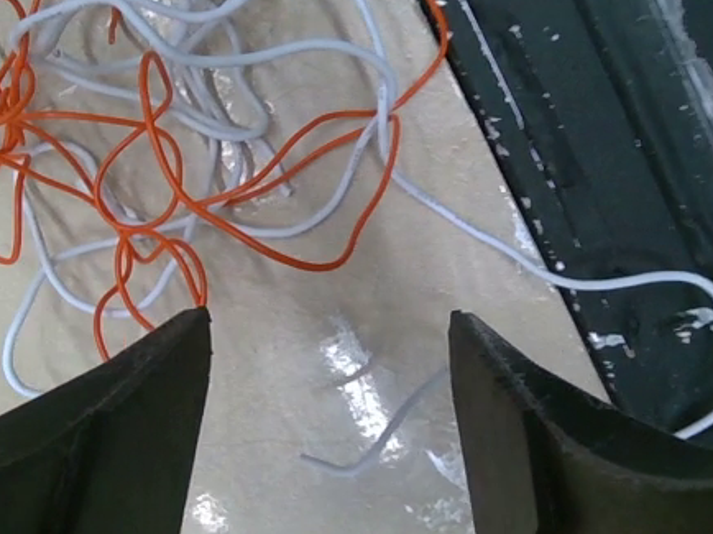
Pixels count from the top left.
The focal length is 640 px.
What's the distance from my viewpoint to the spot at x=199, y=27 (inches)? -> 7.6 inches
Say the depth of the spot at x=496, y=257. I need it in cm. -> 20.7 centimeters
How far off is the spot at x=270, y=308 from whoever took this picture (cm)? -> 21.3 centimeters
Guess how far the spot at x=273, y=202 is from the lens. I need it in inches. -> 8.1 inches
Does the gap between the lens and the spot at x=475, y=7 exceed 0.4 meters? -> no
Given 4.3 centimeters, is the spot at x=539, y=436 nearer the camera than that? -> no
